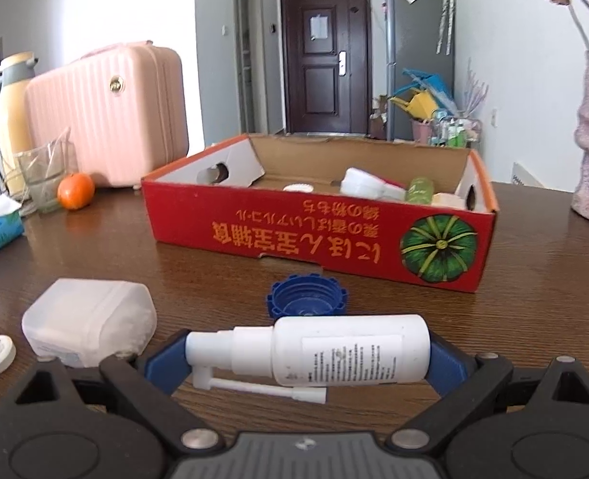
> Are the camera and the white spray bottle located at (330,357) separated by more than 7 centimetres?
Yes.
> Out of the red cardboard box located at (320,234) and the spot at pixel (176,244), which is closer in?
The red cardboard box located at (320,234).
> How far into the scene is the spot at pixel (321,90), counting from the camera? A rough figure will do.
442 centimetres.
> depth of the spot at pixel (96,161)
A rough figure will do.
52 centimetres.
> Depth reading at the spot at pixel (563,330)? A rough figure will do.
20 centimetres.
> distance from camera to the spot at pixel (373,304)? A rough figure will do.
26 centimetres.
